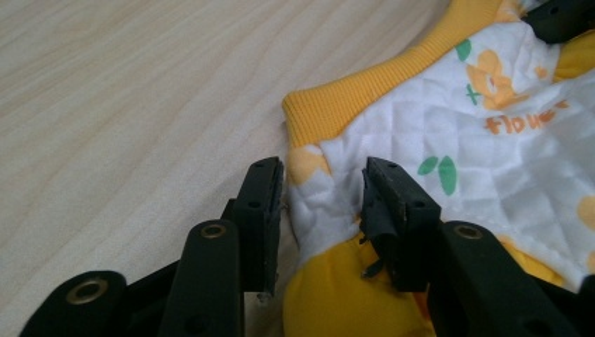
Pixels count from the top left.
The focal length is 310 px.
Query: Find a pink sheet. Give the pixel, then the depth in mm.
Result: Pink sheet not visible
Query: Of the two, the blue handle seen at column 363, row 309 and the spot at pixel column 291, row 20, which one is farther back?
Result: Blue handle not visible
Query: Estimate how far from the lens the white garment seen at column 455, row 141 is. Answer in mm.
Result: Approx. 92 mm
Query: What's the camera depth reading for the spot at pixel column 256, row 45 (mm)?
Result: Approx. 138 mm
